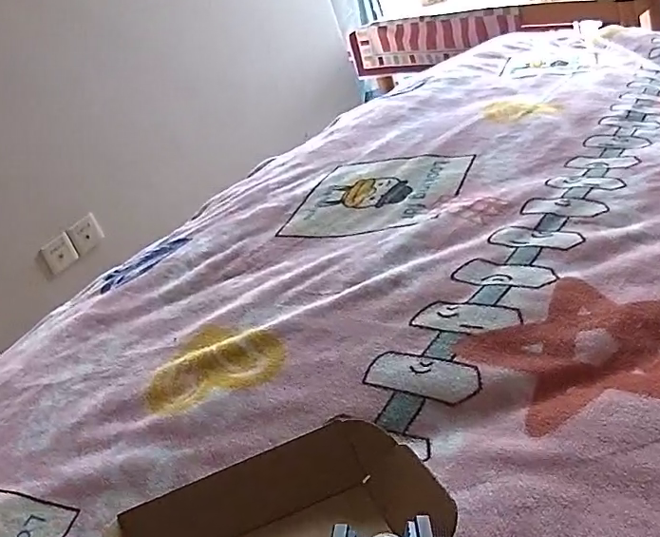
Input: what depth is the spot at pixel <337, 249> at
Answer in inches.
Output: 23
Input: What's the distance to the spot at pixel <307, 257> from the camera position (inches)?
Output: 23
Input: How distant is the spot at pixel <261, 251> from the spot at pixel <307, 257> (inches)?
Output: 2
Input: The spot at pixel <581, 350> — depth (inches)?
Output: 14
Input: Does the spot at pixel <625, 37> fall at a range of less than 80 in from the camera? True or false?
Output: True
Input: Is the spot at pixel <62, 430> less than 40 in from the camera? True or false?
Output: True
